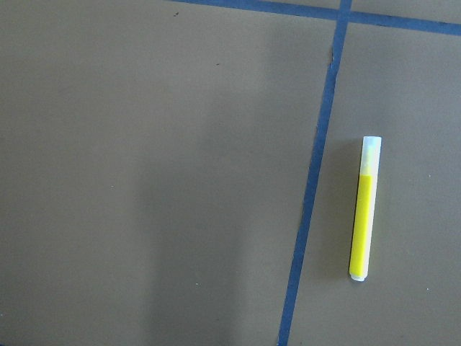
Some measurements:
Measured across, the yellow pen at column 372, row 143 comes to 1.6 centimeters.
